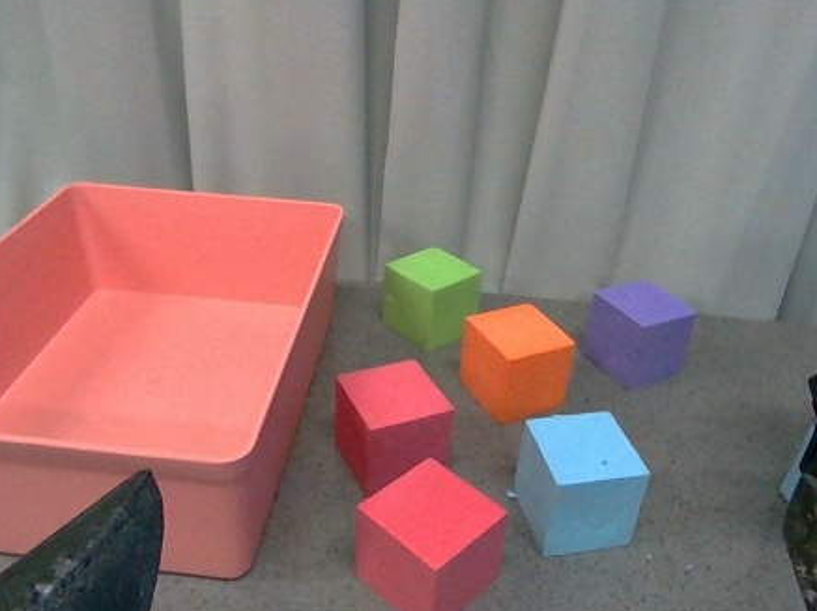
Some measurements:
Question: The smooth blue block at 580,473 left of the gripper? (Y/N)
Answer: N

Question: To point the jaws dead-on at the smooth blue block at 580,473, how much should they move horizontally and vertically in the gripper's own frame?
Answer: 9.5cm to the right, 20.3cm down

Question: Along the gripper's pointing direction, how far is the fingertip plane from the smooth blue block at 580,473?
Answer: 26.2cm

